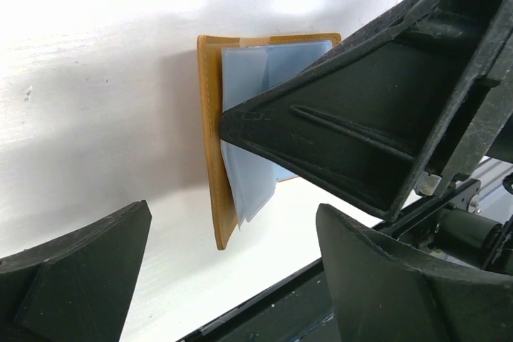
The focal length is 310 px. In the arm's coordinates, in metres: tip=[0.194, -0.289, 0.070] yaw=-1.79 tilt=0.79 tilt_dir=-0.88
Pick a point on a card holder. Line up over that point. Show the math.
Card holder: pixel (211, 44)
Going straight down, the gripper lands at: (225, 203)
Offset right in the picture ≈ -0.004 m
Offset up in the picture ≈ 0.075 m
Picture right, in the arm's axes = (cos(yaw), sin(yaw)) = (cos(-1.79), sin(-1.79)) = (-0.217, -0.976)
Picture up, in the arm's axes = (-sin(yaw), cos(yaw)) = (0.976, -0.217)
Move = offset right × picture right + offset up × picture up = -0.004 × (-0.217, -0.976) + 0.075 × (0.976, -0.217) = (0.074, -0.012) m
New position = tip + move = (0.194, -0.289) + (0.074, -0.012) = (0.268, -0.301) m
Distance to move = √(0.074² + (-0.012)²) = 0.075 m
Lined up before moving (within 0.02 m)? 0.075 ≥ 0.02, so no
